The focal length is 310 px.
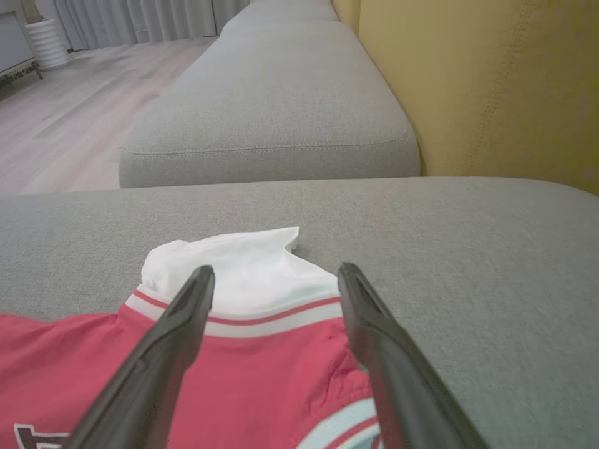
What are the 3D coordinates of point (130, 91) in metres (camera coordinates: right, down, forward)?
(-1.115, -0.880, 1.986)

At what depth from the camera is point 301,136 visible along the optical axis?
0.540 m

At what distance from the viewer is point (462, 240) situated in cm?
28.1

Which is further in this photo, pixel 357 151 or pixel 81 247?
pixel 357 151

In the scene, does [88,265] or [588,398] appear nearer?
[588,398]

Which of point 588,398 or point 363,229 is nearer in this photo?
point 588,398

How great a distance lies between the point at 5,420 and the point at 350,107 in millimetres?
615

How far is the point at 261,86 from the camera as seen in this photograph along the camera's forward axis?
2.189 feet

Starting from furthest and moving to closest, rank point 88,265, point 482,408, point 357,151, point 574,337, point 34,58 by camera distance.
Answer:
point 34,58, point 357,151, point 88,265, point 574,337, point 482,408

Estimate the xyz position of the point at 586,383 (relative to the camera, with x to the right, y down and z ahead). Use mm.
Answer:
(174, 96, 186)

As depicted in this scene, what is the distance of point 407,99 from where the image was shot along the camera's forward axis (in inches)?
26.84

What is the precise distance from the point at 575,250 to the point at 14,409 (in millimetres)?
439

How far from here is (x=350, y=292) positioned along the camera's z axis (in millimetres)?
93

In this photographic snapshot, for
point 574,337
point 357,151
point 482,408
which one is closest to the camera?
point 482,408

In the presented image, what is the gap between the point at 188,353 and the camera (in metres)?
0.075

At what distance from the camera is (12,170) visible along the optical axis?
4.038 ft

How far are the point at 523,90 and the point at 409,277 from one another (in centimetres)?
33.5

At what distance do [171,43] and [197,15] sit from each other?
15.90 inches

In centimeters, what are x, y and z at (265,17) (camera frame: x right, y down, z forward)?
(-17.1, -101.9, 157.2)

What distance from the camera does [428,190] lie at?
361 millimetres

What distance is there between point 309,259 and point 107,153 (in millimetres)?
1401

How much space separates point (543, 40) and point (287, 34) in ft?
2.855

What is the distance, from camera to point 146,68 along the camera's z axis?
7.974ft
